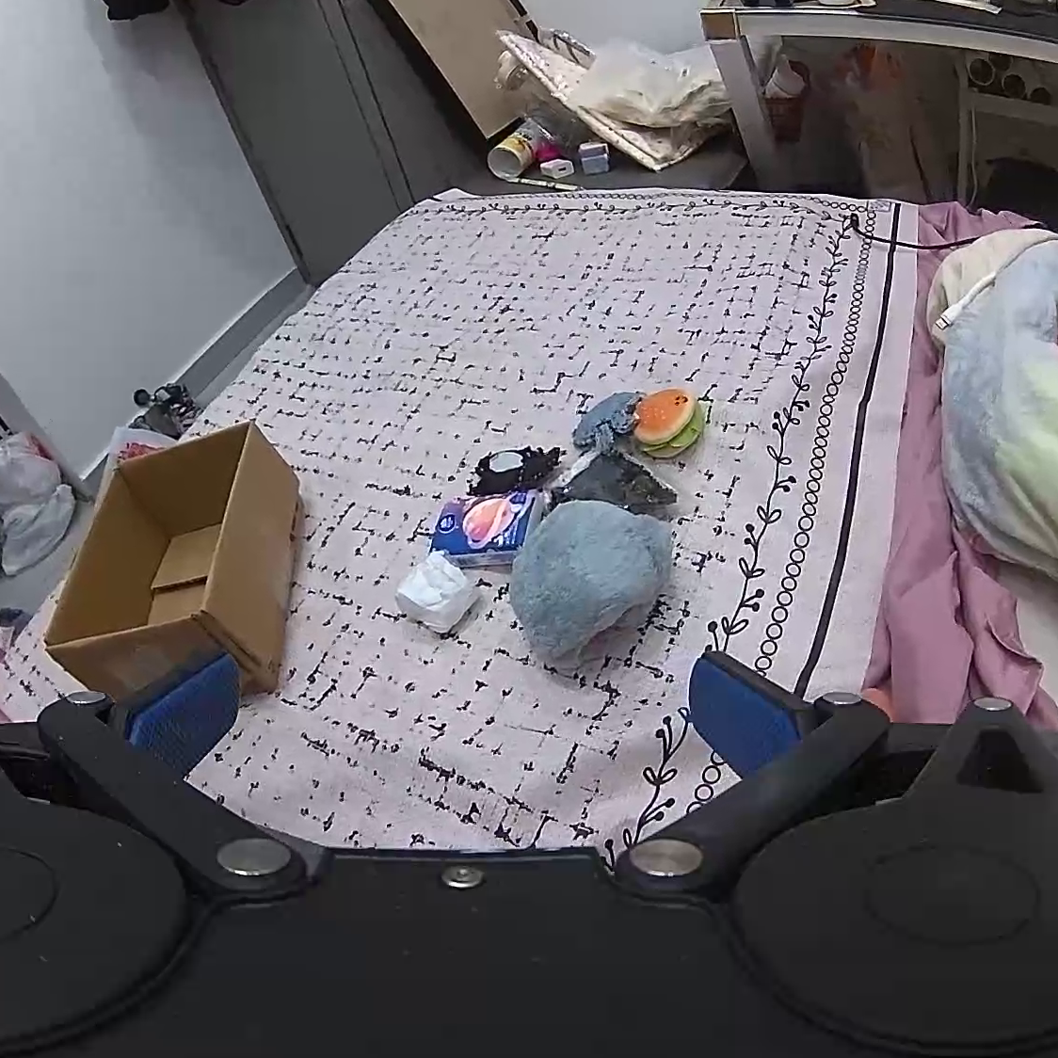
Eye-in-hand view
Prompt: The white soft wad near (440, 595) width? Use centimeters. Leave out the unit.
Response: 4.6

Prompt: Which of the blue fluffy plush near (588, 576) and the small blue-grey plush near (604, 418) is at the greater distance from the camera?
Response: small blue-grey plush

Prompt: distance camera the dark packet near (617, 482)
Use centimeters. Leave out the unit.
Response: 47.0

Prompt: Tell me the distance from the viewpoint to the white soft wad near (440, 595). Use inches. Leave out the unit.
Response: 17.4

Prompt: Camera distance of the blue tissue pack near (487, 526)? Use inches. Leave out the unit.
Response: 18.5

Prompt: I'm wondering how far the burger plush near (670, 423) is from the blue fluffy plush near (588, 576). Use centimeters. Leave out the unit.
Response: 15.6

